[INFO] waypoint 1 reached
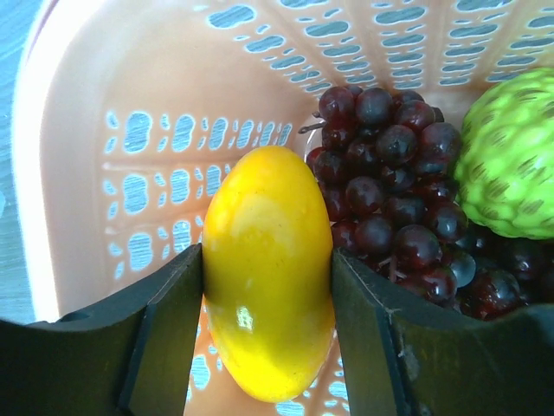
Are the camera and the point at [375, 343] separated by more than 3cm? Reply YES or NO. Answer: YES
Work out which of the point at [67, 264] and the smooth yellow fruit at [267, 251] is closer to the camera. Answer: point at [67, 264]
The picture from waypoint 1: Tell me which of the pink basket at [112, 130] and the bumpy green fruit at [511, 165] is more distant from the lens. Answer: bumpy green fruit
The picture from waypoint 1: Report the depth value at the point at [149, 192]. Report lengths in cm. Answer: 12.7
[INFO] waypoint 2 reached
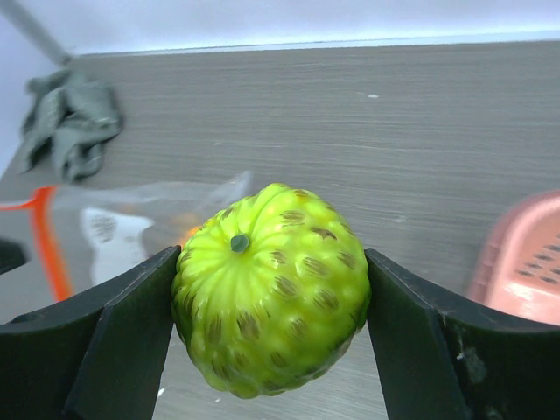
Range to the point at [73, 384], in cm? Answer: 7.0
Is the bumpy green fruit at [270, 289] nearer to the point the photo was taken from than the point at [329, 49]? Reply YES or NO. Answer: YES
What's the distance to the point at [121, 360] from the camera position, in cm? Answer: 9.1
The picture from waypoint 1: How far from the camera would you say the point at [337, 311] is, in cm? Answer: 13.2
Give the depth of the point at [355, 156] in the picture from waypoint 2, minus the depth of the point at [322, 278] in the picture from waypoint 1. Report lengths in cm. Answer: 36.4
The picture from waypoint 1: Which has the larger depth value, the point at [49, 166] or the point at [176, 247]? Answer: point at [176, 247]
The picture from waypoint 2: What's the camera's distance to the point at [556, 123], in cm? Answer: 43.9
